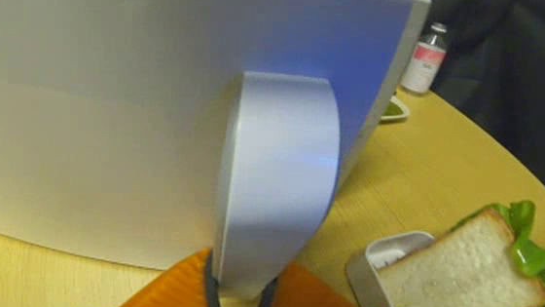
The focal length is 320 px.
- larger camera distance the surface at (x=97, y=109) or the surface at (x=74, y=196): The surface at (x=74, y=196)
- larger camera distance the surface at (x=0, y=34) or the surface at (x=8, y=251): The surface at (x=8, y=251)
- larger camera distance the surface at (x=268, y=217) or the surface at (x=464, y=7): The surface at (x=464, y=7)
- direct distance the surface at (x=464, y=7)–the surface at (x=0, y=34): 81.0 cm
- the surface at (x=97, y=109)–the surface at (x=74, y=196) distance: 6.7 cm
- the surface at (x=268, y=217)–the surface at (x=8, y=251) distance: 25.2 cm
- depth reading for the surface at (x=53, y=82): 8.2 cm
